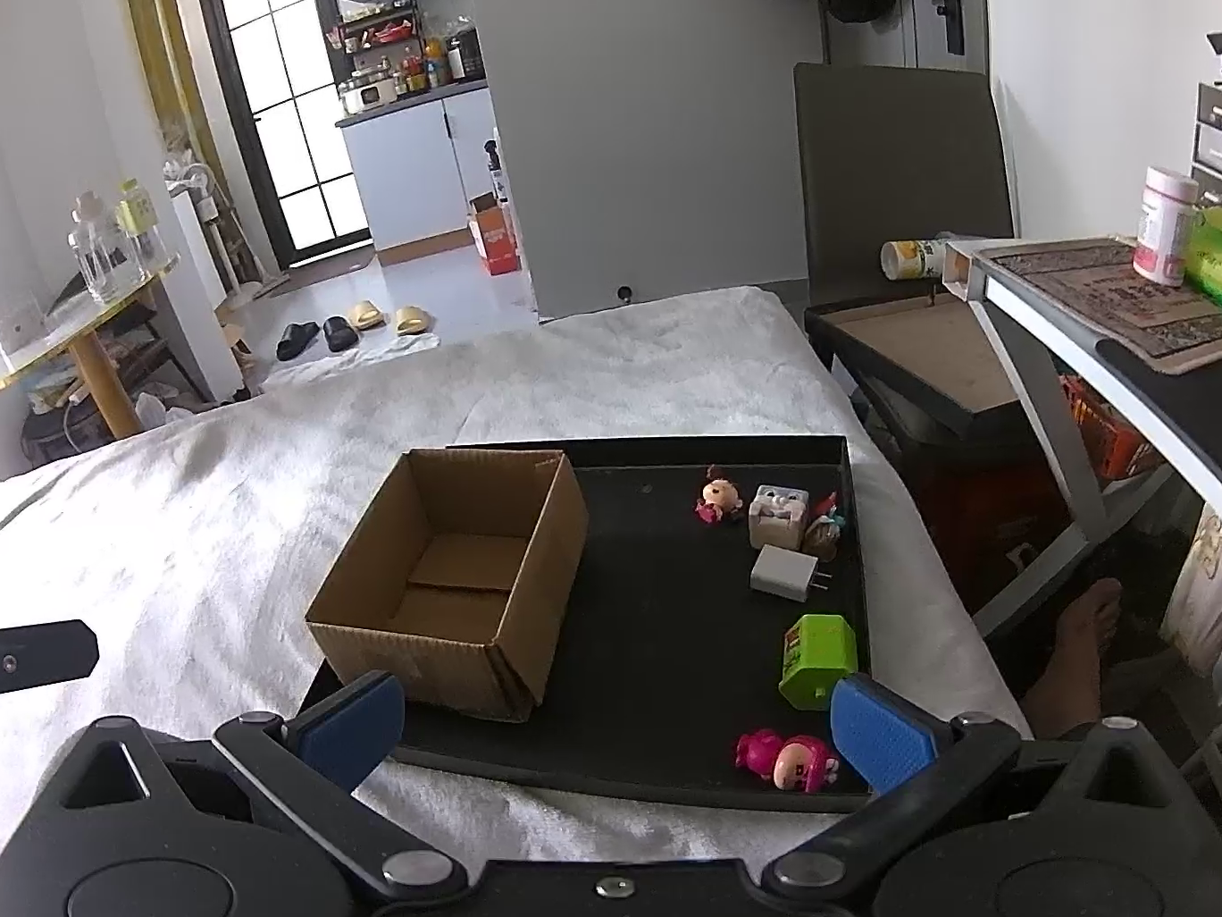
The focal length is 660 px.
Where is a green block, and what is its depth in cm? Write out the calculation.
Position in the image: (822, 654)
Edges: (814, 710), (825, 615)
Size in the image = √((825 - 814)² + (710 - 615)²) = 96 px
True size ≈ 6.4 cm
Depth = focal length · true size / size in the image = 660 · 6.4 / 96 = 44.0 cm
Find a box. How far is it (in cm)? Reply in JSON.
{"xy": [450, 582], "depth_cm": 54.4}
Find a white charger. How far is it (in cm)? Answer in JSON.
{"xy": [787, 574], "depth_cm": 49.3}
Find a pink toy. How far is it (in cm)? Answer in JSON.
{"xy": [798, 763], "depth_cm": 36.5}
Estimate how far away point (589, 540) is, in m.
0.57
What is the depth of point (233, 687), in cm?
49.1
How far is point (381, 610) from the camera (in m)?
0.52
